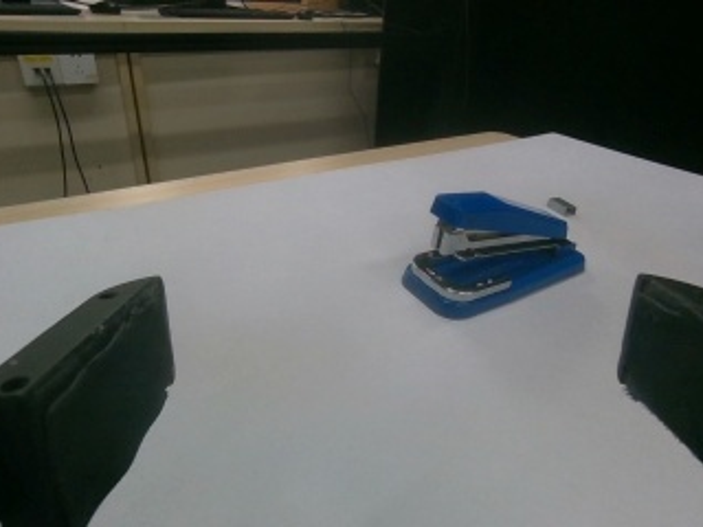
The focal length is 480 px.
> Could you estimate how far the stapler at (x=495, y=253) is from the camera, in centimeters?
30.6
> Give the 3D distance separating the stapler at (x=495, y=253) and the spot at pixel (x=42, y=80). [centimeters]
132.3
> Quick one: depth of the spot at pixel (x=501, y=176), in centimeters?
52.2
